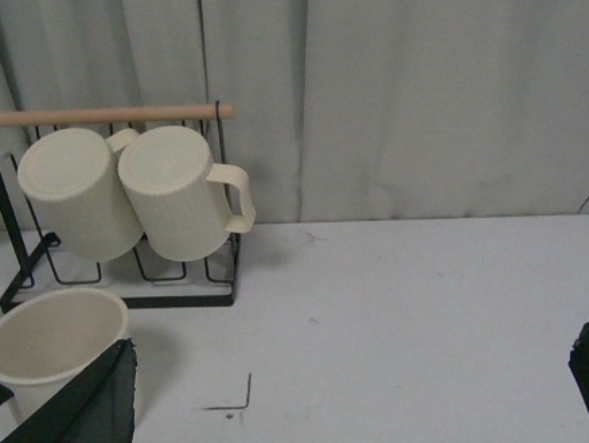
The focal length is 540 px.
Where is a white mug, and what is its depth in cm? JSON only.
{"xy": [171, 175], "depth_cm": 41.7}
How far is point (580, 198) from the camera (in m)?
0.622
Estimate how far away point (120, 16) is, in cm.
49.4
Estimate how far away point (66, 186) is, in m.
0.413
